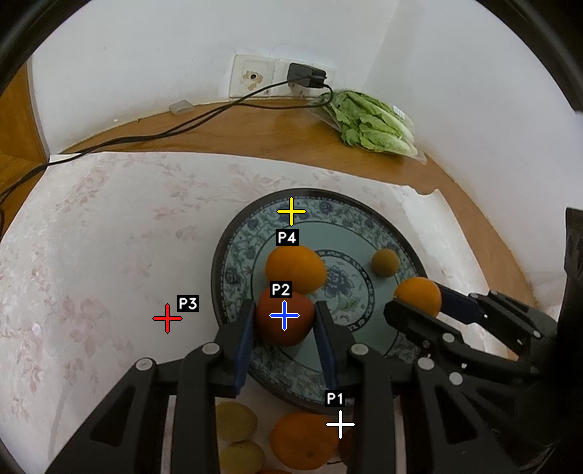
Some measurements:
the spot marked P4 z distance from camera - 184 millimeters
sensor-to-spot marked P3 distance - 121 millimeters
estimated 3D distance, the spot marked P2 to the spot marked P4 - 102 millimeters
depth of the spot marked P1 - 104 millimeters
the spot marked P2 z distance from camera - 103 millimeters
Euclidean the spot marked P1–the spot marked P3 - 127 millimeters
